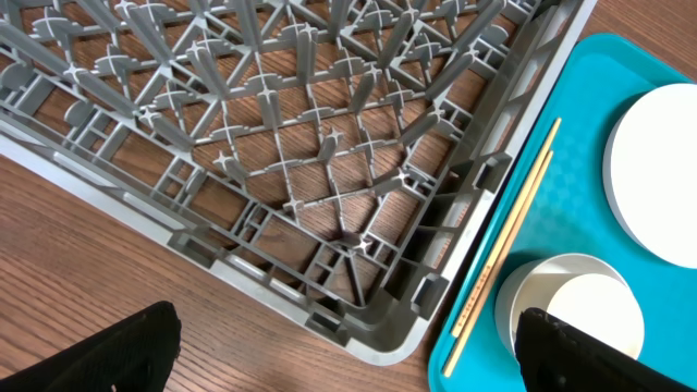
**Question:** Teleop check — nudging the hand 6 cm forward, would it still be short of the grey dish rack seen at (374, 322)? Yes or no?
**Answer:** Yes.

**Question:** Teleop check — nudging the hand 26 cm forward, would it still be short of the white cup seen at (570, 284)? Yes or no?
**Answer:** No.

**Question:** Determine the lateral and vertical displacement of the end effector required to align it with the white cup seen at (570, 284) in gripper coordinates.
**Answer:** Right: 15.9 cm; down: 9.5 cm.

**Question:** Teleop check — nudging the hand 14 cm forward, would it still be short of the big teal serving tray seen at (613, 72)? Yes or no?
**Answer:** Yes.

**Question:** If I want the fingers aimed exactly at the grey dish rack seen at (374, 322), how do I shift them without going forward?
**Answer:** Right: 1.9 cm; down: 13.2 cm.

